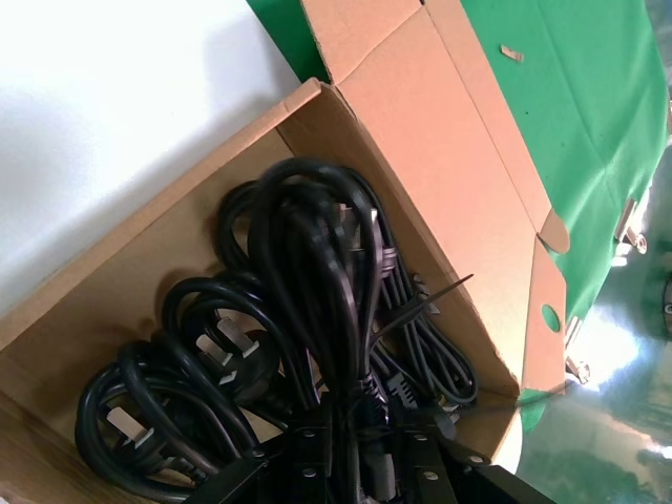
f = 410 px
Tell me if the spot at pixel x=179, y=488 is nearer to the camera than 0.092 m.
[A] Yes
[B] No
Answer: B
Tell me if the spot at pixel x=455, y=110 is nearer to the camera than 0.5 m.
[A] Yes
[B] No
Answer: A
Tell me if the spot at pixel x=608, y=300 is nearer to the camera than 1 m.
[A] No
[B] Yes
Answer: A
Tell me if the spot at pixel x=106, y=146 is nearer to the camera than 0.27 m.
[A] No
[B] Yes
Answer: B
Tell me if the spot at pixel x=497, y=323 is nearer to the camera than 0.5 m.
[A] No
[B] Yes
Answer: B
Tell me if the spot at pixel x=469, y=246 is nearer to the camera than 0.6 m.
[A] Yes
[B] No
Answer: A
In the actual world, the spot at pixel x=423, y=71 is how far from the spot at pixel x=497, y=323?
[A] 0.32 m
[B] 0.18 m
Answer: B
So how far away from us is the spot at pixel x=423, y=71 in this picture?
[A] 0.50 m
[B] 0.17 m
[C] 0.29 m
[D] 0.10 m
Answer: C
